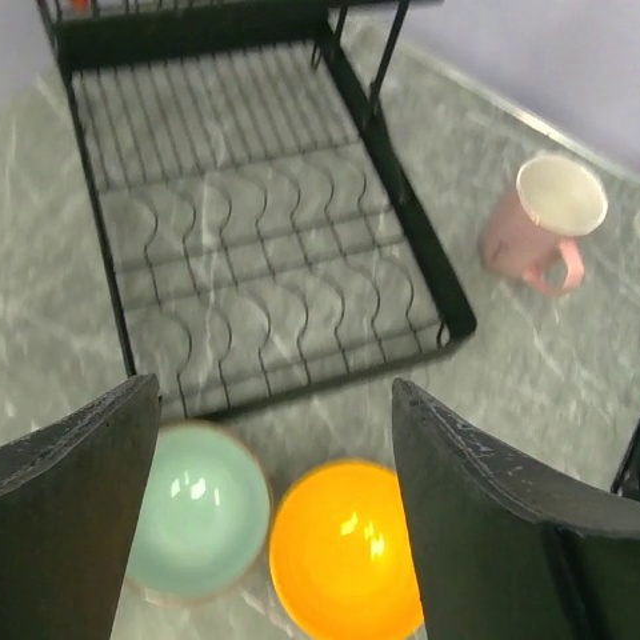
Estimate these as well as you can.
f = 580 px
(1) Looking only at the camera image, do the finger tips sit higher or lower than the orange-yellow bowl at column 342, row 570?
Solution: higher
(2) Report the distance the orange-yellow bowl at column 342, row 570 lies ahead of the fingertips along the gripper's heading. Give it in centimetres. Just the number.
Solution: 5
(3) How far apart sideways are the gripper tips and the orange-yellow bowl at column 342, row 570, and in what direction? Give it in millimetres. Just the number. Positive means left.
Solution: -40
